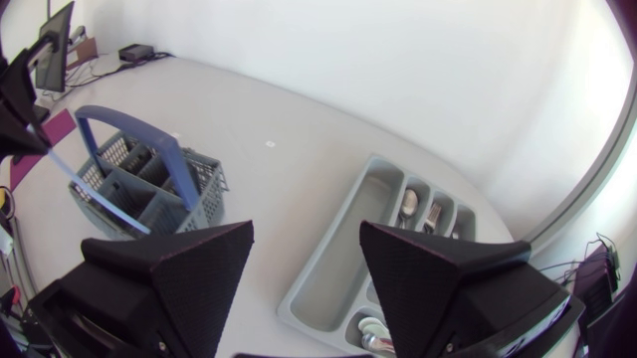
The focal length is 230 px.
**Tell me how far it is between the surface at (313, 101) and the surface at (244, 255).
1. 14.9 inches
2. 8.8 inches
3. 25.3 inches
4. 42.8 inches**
3.

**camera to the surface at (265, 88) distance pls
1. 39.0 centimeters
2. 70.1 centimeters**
2.

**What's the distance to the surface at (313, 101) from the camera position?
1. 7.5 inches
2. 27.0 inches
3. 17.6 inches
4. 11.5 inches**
2.

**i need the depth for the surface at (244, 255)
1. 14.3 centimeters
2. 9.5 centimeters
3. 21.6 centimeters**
2.

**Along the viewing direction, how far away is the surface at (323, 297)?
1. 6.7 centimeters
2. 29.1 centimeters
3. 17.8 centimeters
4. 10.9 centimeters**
2.

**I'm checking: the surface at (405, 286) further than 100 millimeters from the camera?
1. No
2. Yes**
1.

